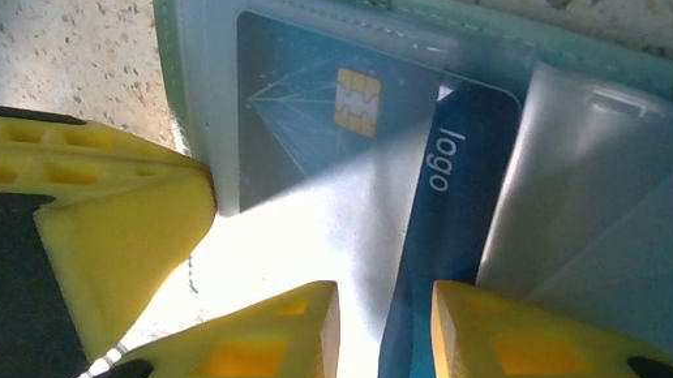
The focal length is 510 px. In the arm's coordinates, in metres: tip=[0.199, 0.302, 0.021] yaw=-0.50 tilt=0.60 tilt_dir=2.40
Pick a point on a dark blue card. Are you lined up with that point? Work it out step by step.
Dark blue card: pixel (461, 153)
Going straight down, the gripper lands at: (399, 293)
Gap right in the image ≈ 0.012 m
Gap up in the image ≈ 0.032 m
Image right, in the arm's axes = (cos(yaw), sin(yaw)) = (cos(-0.50), sin(-0.50)) = (0.878, -0.479)
Image up, in the arm's axes = (-sin(yaw), cos(yaw)) = (0.479, 0.878)
Move = gap right × image right + gap up × image up = 0.012 × (0.878, -0.479) + 0.032 × (0.479, 0.878) = (0.026, 0.022) m
Target = tip + move = (0.199, 0.302) + (0.026, 0.022) = (0.225, 0.324) m
Length of the move = √(0.026² + 0.022²) = 0.034 m
Lined up (within 0.02 m)? 0.034 ≥ 0.02, so no
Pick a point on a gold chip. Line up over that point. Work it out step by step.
Gold chip: pixel (356, 102)
Going straight down, the gripper lands at: (399, 293)
Gap right in the image ≈ -0.008 m
Gap up in the image ≈ 0.037 m
Image right, in the arm's axes = (cos(yaw), sin(yaw)) = (cos(-0.50), sin(-0.50)) = (0.878, -0.479)
Image up, in the arm's axes = (-sin(yaw), cos(yaw)) = (0.479, 0.878)
Move = gap right × image right + gap up × image up = -0.008 × (0.878, -0.479) + 0.037 × (0.479, 0.878) = (0.011, 0.036) m
Target = tip + move = (0.199, 0.302) + (0.011, 0.036) = (0.210, 0.338) m
Length of the move = √(0.011² + 0.036²) = 0.038 m
Lined up to begin with (within 0.02 m)? 0.038 ≥ 0.02, so no
